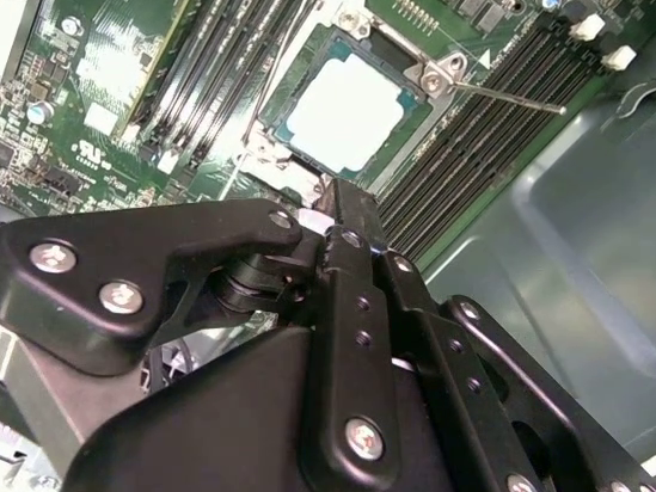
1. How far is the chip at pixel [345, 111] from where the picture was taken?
0.215 metres
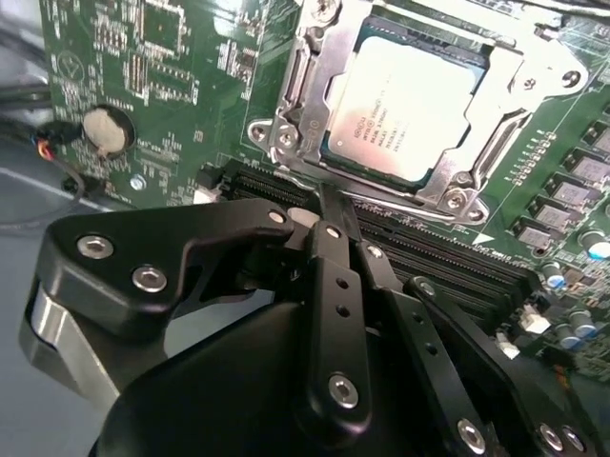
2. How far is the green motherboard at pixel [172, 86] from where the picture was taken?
0.153 metres
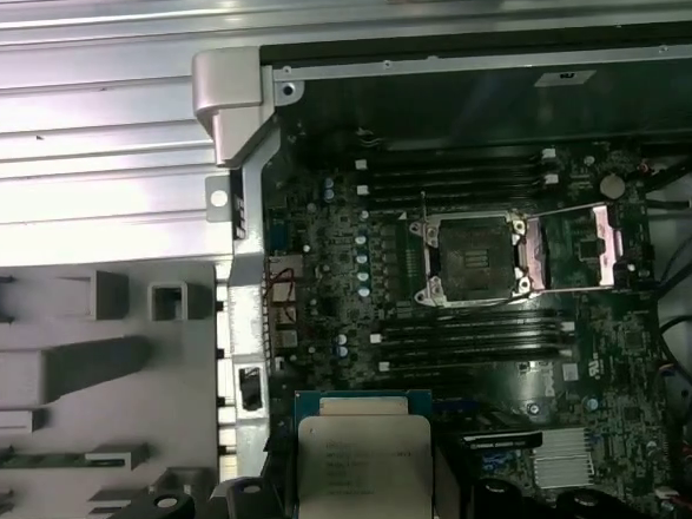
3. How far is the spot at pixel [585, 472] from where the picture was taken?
0.359 metres
